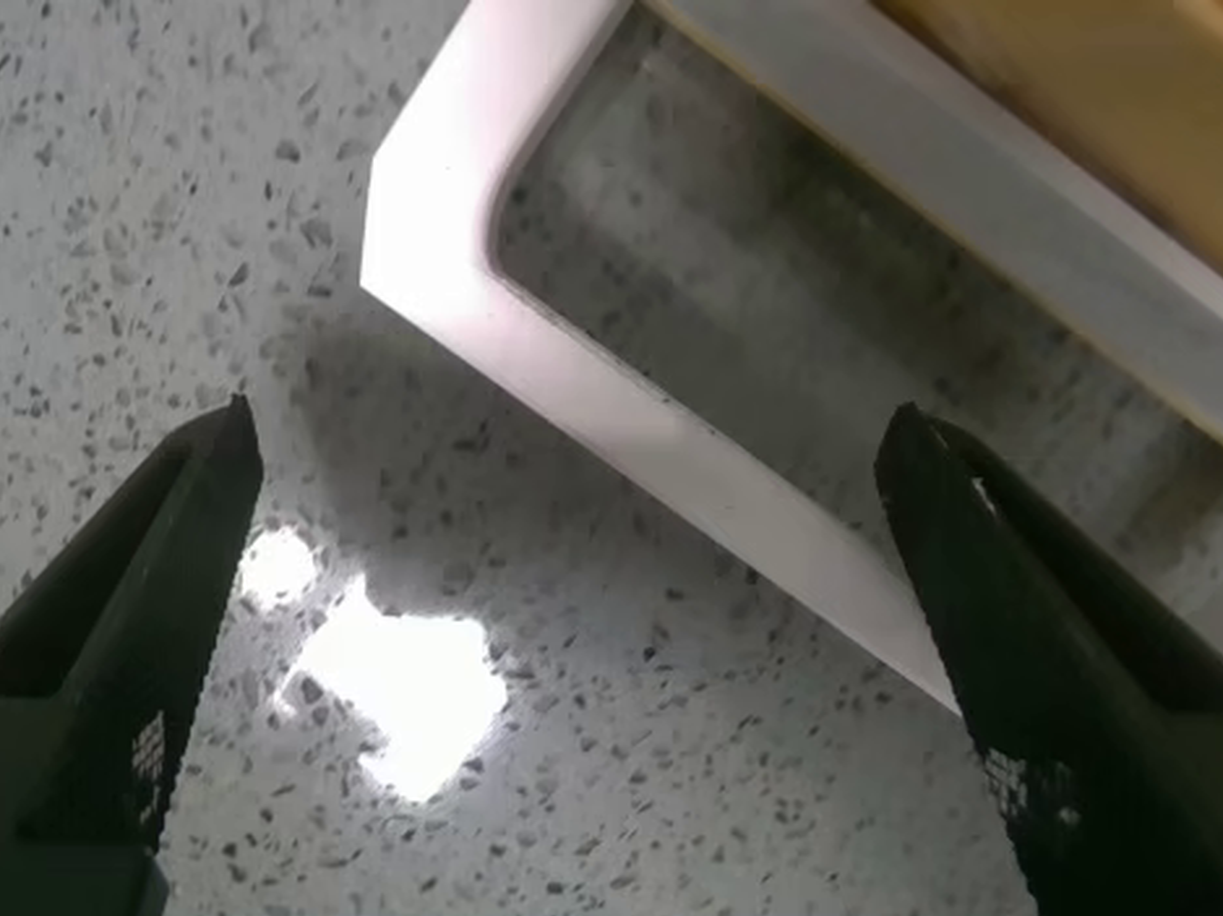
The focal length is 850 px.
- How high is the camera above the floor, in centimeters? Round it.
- 15 cm
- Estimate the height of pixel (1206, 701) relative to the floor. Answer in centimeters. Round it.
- 7 cm
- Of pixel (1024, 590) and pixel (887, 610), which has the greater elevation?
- Pixel (1024, 590)
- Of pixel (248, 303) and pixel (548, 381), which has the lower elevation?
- Pixel (248, 303)
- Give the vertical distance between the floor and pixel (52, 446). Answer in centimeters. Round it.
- 0 cm
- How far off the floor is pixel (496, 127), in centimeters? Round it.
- 4 cm
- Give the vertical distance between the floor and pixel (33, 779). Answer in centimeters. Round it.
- 8 cm
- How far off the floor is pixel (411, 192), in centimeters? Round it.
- 4 cm
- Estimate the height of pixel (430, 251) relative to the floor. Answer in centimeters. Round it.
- 4 cm
